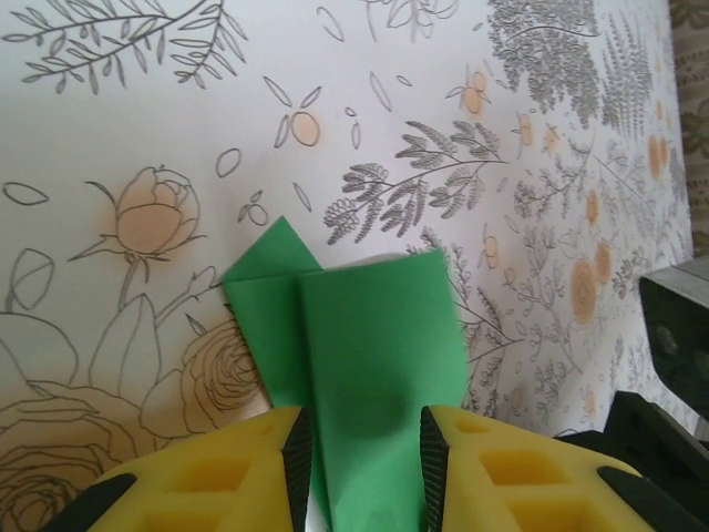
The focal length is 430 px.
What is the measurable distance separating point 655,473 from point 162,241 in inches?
6.43

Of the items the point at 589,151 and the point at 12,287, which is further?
the point at 589,151

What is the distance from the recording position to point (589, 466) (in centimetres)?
6.4

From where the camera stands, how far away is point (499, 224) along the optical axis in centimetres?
18.6

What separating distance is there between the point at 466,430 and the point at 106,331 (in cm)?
7.0

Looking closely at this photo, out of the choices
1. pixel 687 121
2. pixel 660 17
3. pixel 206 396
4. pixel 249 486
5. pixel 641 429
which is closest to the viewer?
pixel 249 486

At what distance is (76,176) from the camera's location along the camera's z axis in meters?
0.079

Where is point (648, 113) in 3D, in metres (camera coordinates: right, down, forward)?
(0.255, -0.134, 0.375)

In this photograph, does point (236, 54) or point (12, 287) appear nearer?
point (12, 287)

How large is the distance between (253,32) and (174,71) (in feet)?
0.081

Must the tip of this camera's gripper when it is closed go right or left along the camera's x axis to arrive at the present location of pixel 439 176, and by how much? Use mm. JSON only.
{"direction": "right", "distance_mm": 28}

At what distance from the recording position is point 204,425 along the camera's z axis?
94 millimetres

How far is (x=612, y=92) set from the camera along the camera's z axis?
0.304 metres

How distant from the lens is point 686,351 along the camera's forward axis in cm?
12.8

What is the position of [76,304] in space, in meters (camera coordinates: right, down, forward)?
(-0.052, 0.007, 0.078)

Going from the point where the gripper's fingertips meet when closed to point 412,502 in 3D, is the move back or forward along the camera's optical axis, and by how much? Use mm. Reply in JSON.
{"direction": "forward", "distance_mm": 42}

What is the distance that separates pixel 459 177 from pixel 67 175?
0.421ft

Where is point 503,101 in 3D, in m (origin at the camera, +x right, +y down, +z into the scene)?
(0.065, -0.074, 0.192)

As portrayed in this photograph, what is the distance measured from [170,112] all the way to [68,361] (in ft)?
0.175

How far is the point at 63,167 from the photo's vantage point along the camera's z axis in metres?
0.078

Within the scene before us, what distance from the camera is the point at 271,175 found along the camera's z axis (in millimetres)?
108

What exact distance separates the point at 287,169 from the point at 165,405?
0.204ft

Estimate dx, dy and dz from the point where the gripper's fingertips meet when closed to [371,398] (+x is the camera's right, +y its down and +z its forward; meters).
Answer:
(0.002, -0.001, 0.016)

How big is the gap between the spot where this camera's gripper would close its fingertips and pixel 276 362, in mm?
27

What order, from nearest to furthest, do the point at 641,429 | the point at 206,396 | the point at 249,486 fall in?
the point at 249,486, the point at 206,396, the point at 641,429

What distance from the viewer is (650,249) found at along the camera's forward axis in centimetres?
36.3

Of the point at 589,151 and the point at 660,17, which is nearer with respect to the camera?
the point at 589,151
